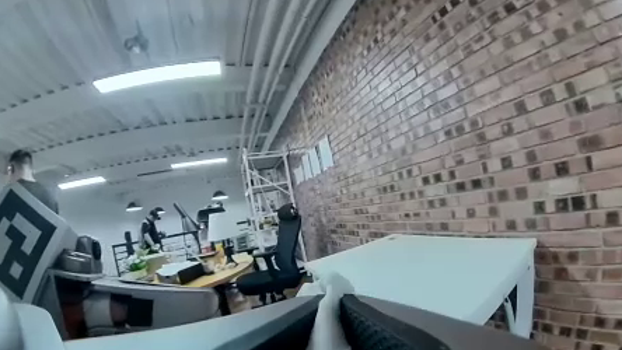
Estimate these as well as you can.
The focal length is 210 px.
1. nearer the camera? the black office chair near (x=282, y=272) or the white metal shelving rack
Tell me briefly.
The black office chair is nearer the lens.
